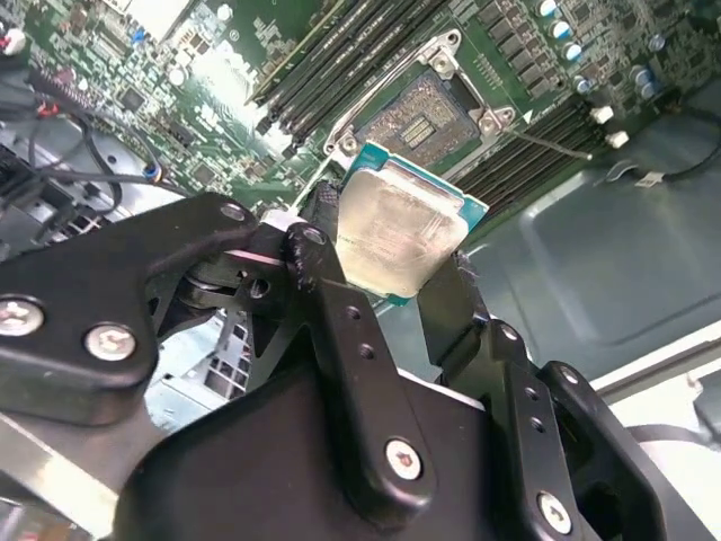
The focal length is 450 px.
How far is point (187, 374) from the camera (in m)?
0.300
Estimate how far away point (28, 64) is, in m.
0.255
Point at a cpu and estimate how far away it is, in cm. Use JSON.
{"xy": [398, 231], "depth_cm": 14.4}
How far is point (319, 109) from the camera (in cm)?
26.6
